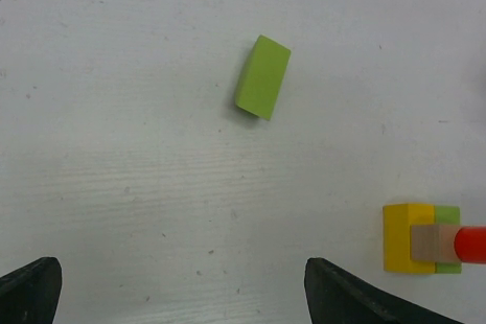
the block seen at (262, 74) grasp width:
3 centimeters.
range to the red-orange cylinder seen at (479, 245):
25 centimeters.
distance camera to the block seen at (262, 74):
26 centimeters.
